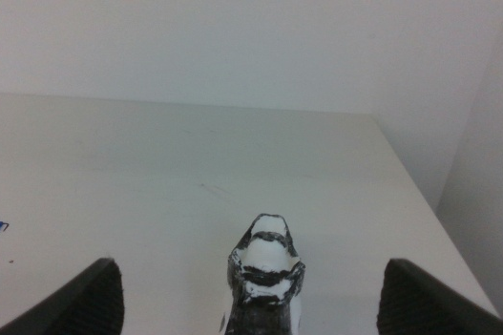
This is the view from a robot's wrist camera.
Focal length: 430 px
Operator: Exercise: find the lateral displacement from the fingertips to the shoe at (266,275). Give it in cm.
Robot: 1.5 centimeters to the right, roughly.
Operator: How far to go forward till I'm level with the shoe at (266,275)? Give it in cm.
Robot: About 10.9 centimeters, forward only.
